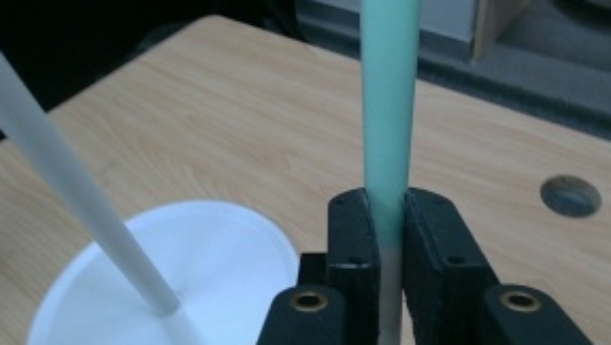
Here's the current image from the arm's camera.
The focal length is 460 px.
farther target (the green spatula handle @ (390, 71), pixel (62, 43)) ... Pixel (62, 43).
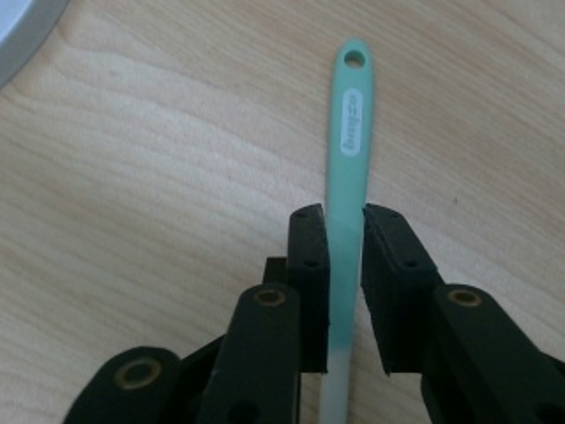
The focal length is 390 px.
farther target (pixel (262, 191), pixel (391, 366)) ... Pixel (262, 191).
